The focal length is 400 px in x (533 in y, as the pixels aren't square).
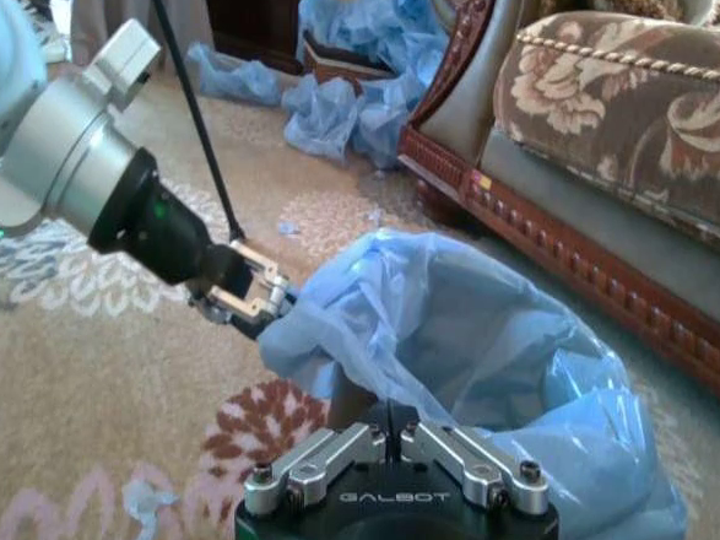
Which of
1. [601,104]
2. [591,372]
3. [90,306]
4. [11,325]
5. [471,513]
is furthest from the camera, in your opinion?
[601,104]

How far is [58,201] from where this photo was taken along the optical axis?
0.849ft

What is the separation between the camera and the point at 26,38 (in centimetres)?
24.3

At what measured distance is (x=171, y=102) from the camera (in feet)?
4.495

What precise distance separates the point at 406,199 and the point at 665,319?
681 mm

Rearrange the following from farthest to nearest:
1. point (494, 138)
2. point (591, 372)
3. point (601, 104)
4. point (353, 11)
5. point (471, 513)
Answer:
point (353, 11)
point (494, 138)
point (601, 104)
point (591, 372)
point (471, 513)

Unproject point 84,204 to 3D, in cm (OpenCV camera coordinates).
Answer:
(-18.2, -3.2, 26.2)

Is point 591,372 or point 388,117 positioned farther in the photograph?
point 388,117

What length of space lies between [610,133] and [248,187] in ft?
2.638

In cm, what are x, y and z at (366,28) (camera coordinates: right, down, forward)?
(2.3, -65.6, 146.6)

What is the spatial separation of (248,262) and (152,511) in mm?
255

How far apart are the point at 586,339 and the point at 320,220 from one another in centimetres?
73.9

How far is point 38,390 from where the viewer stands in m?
0.494

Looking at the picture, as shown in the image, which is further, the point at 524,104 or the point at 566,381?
the point at 524,104

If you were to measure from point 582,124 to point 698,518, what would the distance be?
1.653ft

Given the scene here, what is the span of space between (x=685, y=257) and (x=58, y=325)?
1.006m

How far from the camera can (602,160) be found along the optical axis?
702 mm

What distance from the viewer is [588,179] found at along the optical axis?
0.734 metres

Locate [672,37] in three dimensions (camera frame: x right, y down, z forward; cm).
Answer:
(51.2, -28.5, 65.5)

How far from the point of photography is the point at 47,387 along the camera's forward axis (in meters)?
0.500

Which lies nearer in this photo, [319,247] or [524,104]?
[524,104]

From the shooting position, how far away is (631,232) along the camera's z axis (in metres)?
0.743

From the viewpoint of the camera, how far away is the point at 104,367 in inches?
21.27
